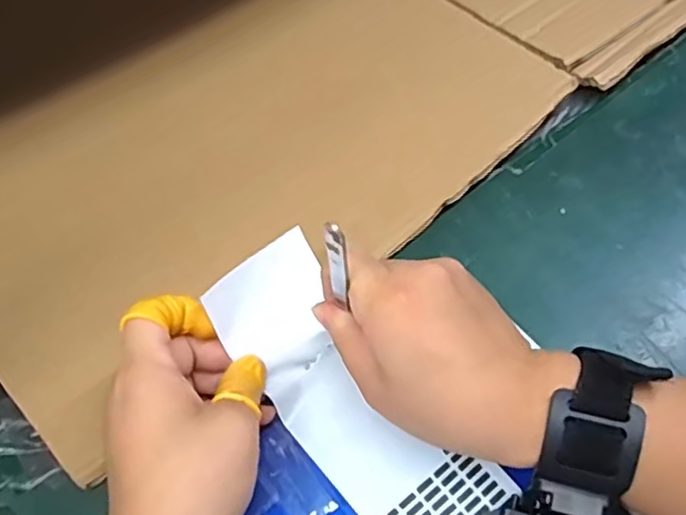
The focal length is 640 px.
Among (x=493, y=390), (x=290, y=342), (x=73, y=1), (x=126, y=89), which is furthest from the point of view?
(x=73, y=1)

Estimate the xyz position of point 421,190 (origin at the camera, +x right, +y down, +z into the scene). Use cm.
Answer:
(4.9, -4.0, 39.1)

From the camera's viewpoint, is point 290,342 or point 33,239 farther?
point 33,239

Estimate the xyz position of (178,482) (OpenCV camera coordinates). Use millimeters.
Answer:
(-61, 85, 238)

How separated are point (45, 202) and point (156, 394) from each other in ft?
0.70

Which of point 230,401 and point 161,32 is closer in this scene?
point 230,401

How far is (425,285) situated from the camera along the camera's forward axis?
9.69 inches

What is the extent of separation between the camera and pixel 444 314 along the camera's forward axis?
24.5cm

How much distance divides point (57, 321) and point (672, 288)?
344mm

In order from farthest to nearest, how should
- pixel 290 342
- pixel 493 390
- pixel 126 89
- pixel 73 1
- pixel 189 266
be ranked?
1. pixel 73 1
2. pixel 126 89
3. pixel 189 266
4. pixel 290 342
5. pixel 493 390

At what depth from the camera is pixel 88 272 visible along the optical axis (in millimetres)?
377

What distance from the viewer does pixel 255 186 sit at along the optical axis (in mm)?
414

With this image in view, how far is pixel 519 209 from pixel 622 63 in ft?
0.47

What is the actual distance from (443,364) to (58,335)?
0.21 m

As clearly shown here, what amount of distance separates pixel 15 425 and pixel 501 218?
288mm

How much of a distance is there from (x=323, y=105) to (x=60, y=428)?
0.26 meters

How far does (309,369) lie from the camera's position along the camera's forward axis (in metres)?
0.32

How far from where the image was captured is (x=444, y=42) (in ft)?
1.50

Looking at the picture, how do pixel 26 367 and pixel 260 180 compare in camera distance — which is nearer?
pixel 26 367

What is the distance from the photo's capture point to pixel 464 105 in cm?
42.8

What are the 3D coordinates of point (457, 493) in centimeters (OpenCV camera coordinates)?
(5.3, 11.0, 28.7)

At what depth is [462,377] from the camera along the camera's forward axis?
9.55 inches

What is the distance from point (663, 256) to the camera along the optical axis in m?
0.37
